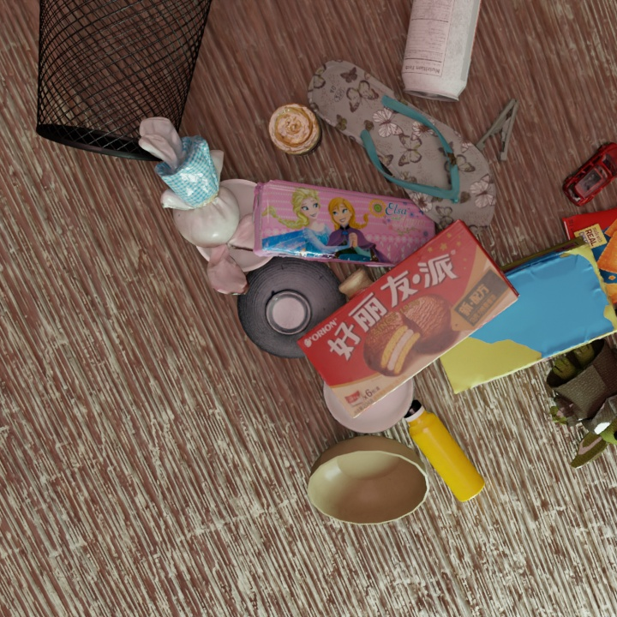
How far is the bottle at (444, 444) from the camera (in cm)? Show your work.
Opposite edges: (410, 406), (477, 495)
Physical size ≈ 14.4 cm
Size in pixels = sqrt((477 - 410)^2 + (495 - 406)^2) = 111 px
Focal length ≈ 790 px
Depth = focal length * physical size / size in pixels = 790 * 14.4 / 111 = 102.5 cm
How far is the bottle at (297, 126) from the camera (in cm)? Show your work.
Opposite edges: (267, 129), (321, 129)
Physical size ≈ 6.1 cm
Size in pixels = 321 - 267 = 54 px
Depth = focal length * physical size / size in pixels = 790 * 6.1 / 54 = 89.2 cm
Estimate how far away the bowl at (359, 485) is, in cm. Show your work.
Opposite edges: (307, 480), (427, 480)
Physical size ≈ 15.3 cm
Size in pixels = 427 - 307 = 120 px
Depth = focal length * physical size / size in pixels = 790 * 15.3 / 120 = 100.7 cm
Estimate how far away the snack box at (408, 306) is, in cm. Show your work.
Opposite edges: (324, 382), (491, 257)
Physical size ≈ 24.0 cm
Size in pixels = sqrt((491 - 324)^2 + (382 - 257)^2) = 209 px
Depth = focal length * physical size / size in pixels = 790 * 24.0 / 209 = 90.7 cm
